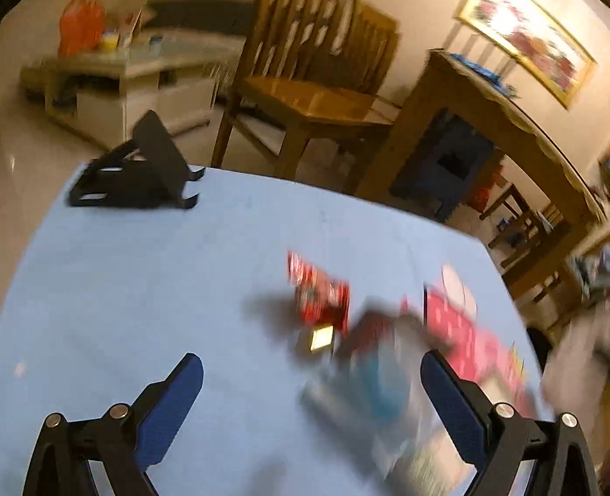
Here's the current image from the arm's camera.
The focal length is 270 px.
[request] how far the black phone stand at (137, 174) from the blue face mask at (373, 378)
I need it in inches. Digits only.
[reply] 10.7
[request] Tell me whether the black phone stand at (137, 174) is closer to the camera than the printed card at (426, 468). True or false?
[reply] false
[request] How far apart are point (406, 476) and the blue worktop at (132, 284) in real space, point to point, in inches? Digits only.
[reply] 9.3
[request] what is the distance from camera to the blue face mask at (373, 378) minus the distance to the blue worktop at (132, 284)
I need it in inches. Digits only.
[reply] -1.1
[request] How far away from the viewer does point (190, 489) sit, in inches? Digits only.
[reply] 3.7
